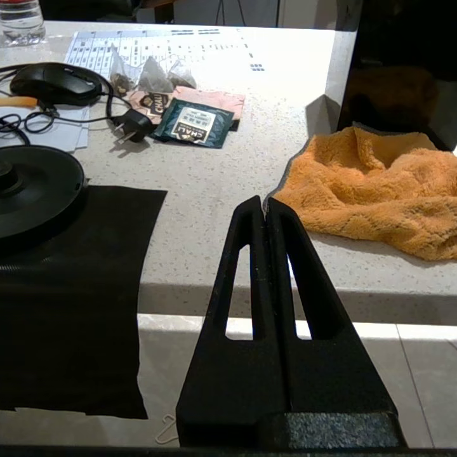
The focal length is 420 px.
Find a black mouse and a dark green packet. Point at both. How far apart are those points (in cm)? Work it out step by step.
Black mouse: at (51, 81), depth ≈ 50.2 cm
Dark green packet: at (195, 122), depth ≈ 46.8 cm
Offset across the image ≈ 18.4 cm
Depth offset = 50.2 − 46.8 = 3.4 cm
Distance = √(offset across the image² + depth offset²) = √(18.4² + 3.4²) = 18.7 cm
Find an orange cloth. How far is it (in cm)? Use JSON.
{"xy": [376, 188], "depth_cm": 36.8}
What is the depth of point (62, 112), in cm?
49.3
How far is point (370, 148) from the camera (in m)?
0.406
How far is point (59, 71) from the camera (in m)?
0.515
